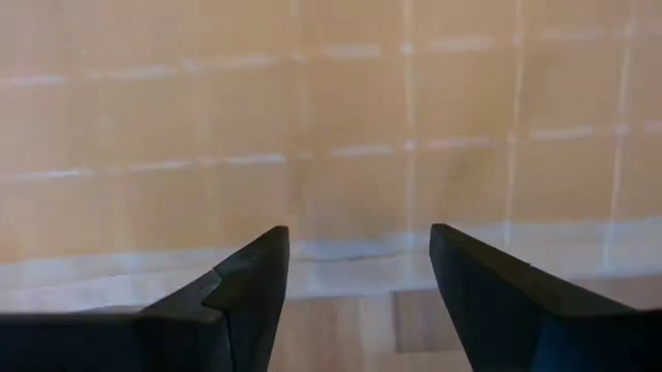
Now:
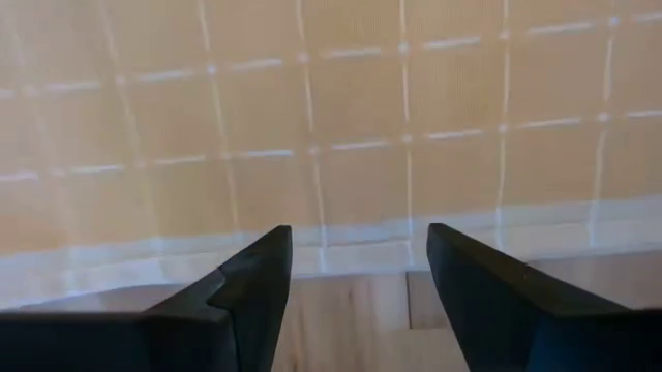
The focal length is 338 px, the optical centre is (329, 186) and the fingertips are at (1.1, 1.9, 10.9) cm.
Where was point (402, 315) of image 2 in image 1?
[389, 338]
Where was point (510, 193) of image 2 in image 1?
[519, 209]
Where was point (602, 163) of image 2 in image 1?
[617, 179]
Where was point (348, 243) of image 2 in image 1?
[339, 259]
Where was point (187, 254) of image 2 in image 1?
[161, 271]
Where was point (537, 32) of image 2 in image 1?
[551, 36]
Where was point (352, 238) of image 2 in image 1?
[344, 253]
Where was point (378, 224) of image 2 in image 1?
[374, 239]
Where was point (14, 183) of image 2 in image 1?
out of view
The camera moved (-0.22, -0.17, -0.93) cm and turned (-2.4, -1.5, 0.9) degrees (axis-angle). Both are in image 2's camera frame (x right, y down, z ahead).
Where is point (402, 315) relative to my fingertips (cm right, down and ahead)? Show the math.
Match in image 1: (389, 338)
Lens distortion: small
Without the rotation = (389, 338) rotated by (2.4, 1.5, -0.9) degrees = (399, 321)
Parallax in y = 321 - 315 = 6 px, too small to triangulate
Depth ≈ 14.2 cm
Right of the camera = (x - centre x) × depth / focal length = (402 - 329) × 14.2 / 338 = 3.1 cm
Down from the camera = (y - centre y) × depth / focal length = (315 - 186) × 14.2 / 338 = 5.4 cm
From the fingertips = (right, down, depth) - fingertips = (3.1, 5.4, 14.2) - (1.1, 1.9, 10.9) = (2.0, 3.5, 3.3) cm
Between the fingers? no
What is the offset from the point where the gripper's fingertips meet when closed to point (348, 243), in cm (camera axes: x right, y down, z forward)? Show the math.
Match in image 1: (339, 259)
Lens distortion: small
Without the rotation = (339, 259) rotated by (2.4, 1.5, -0.9) degrees = (349, 244)
Parallax in x = 349 - 348 = 1 px, too small to triangulate
Depth ≈ 13.4 cm
Right of the camera = (x - centre x) × depth / focal length = (348 - 329) × 13.4 / 338 = 0.8 cm
Down from the camera = (y - centre y) × depth / focal length = (243 - 186) × 13.4 / 338 = 2.3 cm
From the fingertips = (right, down, depth) - fingertips = (0.8, 2.3, 13.4) - (1.1, 1.9, 10.9) = (-0.3, 0.4, 2.5) cm
Between the fingers? no
